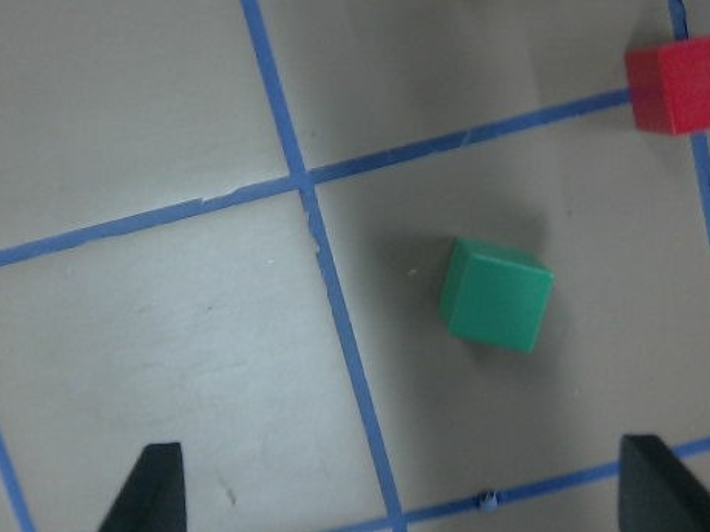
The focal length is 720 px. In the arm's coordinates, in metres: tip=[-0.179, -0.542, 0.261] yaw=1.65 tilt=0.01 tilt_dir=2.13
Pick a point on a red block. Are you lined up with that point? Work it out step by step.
Red block: pixel (692, 87)
Where the gripper would land: (361, 240)
Error right in the picture ~ 0.178 m
Error up in the picture ~ 0.089 m
Picture right, in the arm's axes = (cos(yaw), sin(yaw)) = (cos(1.65), sin(1.65)) = (-0.079, 0.997)
Picture up, in the arm's axes = (-sin(yaw), cos(yaw)) = (-0.997, -0.079)
Move = error right * picture right + error up * picture up = 0.178 * (-0.079, 0.997) + 0.089 * (-0.997, -0.079) = (-0.103, 0.170) m
Goal = tip + move = (-0.179, -0.542) + (-0.103, 0.170) = (-0.282, -0.372) m
Distance to move = sqrt((-0.103)**2 + 0.170**2) = 0.199 m
Lined up (within 0.02 m)? 0.199 >= 0.02, so no
